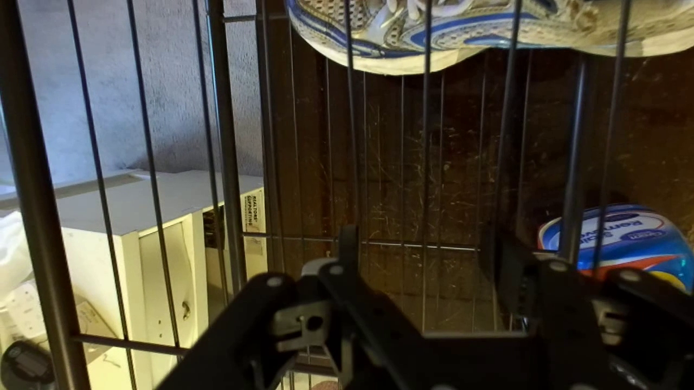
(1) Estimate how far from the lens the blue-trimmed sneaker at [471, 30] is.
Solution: 8.6 in
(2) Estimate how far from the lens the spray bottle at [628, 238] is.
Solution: 12.9 in
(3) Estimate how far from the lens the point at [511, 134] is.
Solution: 16.8 in
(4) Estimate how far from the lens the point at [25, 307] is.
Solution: 30.3 in
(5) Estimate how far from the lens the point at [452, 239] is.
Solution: 18.5 in
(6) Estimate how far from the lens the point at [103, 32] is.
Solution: 54.7 in
